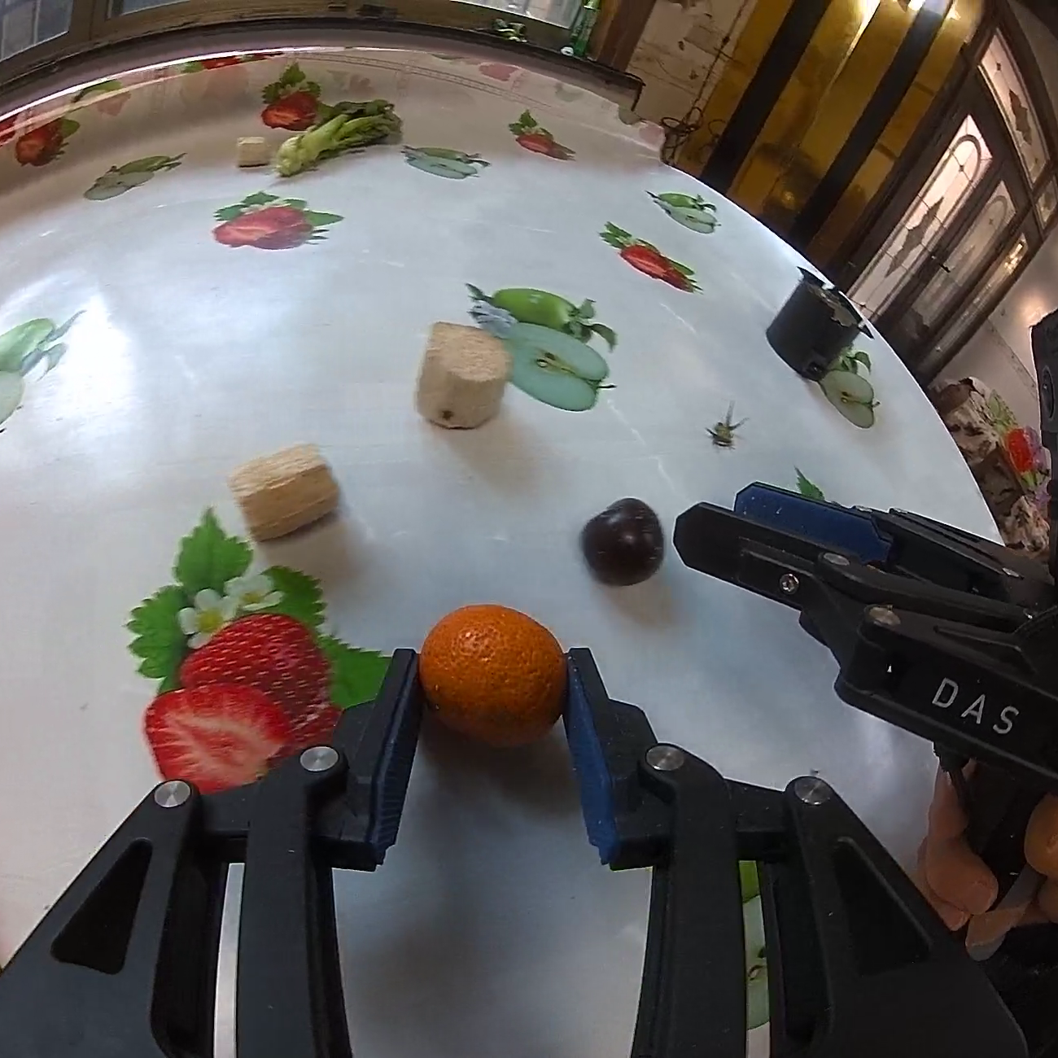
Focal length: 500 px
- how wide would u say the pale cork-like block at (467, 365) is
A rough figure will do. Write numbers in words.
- three centimetres
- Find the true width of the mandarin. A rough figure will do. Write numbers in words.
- three centimetres
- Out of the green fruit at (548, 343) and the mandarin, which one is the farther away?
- the green fruit
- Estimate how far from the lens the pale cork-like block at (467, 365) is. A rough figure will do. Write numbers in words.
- sixteen centimetres
